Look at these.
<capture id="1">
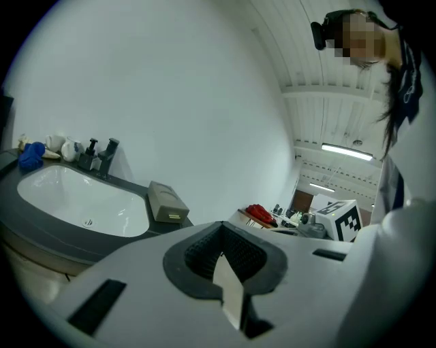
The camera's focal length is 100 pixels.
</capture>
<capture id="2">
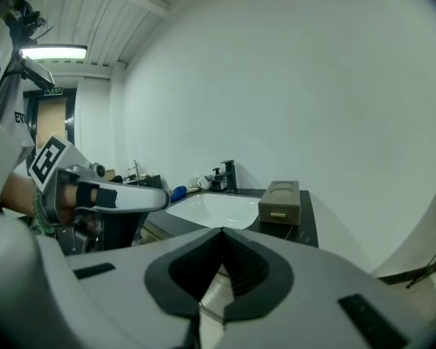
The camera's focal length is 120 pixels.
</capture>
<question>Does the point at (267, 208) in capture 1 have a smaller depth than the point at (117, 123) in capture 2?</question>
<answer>no</answer>
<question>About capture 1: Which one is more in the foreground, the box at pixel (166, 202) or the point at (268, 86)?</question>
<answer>the box at pixel (166, 202)</answer>
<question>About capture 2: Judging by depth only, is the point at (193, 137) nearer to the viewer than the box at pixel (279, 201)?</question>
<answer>no</answer>
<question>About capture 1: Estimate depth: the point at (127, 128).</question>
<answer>about 38.6 centimetres</answer>
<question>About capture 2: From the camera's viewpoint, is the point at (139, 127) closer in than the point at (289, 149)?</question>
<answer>no</answer>
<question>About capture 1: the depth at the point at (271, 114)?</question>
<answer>about 128.2 centimetres</answer>
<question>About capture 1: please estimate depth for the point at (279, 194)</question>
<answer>about 278.4 centimetres</answer>
